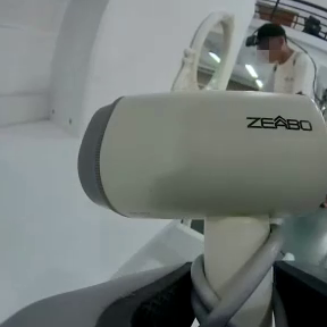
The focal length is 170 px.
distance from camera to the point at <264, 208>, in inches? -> 2.4in
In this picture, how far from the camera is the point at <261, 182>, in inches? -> 2.3in
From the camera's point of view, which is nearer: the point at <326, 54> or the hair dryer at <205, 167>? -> The hair dryer at <205, 167>
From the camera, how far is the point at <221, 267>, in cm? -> 6.5cm
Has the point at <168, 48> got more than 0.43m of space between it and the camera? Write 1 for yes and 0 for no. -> 1
